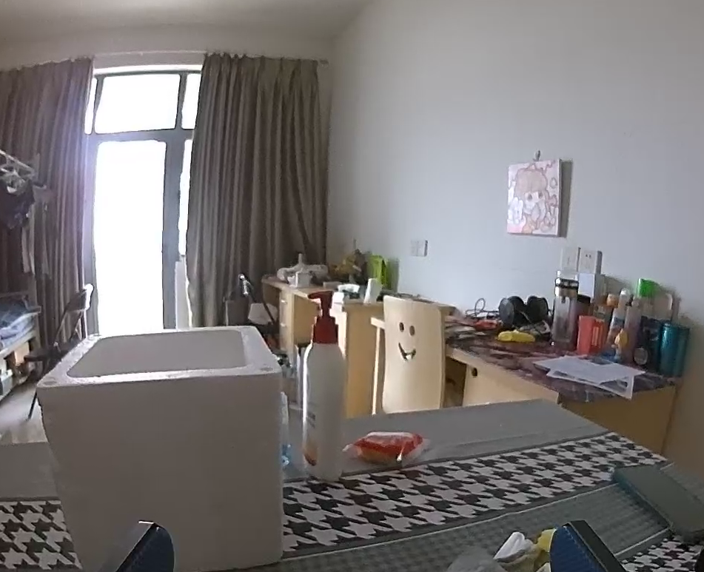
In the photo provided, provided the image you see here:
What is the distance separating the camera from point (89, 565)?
254mm

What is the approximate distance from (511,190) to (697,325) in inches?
37.89

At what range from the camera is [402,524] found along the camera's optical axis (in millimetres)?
368

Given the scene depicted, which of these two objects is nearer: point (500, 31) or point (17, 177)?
point (500, 31)

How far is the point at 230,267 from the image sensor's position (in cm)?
373.5

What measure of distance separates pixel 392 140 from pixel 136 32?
8.333 ft

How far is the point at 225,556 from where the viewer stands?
28.7 cm

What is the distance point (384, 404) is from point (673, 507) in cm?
124.2

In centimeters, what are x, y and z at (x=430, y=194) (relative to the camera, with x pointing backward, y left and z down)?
(-241.4, -41.4, -50.2)

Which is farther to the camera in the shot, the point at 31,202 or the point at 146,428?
the point at 31,202

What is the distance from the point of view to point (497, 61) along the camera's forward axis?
6.107 ft

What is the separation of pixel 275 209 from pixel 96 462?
3.727 m

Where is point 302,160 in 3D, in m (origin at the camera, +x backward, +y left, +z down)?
(-3.906, 0.429, -1.121)

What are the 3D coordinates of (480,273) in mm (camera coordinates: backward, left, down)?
(-2000, -573, -70)

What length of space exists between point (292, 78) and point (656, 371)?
3.729 meters

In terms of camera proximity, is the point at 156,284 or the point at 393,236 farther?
the point at 156,284

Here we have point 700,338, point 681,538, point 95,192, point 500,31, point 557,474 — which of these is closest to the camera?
point 681,538

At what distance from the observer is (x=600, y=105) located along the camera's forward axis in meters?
1.351

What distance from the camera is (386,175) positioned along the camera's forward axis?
290.6cm

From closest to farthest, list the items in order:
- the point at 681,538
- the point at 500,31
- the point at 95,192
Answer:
1. the point at 681,538
2. the point at 500,31
3. the point at 95,192

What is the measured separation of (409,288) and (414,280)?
0.075m

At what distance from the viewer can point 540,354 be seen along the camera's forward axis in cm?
115.6

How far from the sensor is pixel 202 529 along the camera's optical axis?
28.0 centimetres
